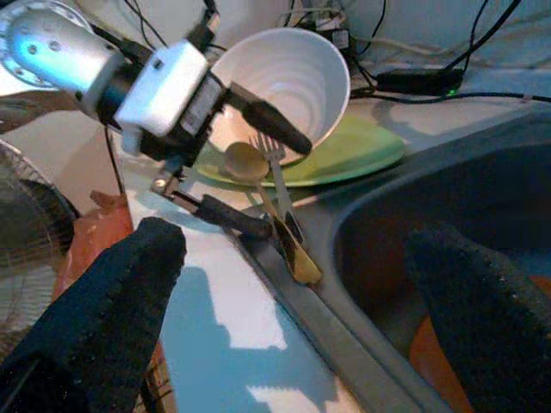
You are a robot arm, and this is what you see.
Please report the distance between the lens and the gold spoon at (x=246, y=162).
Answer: 32 cm.
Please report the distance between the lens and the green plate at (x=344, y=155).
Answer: 37 cm.
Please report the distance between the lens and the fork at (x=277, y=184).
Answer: 30 cm.
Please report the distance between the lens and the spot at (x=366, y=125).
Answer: 44 cm.
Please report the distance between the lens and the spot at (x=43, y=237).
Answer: 53 cm.
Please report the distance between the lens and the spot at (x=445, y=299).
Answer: 8 cm.
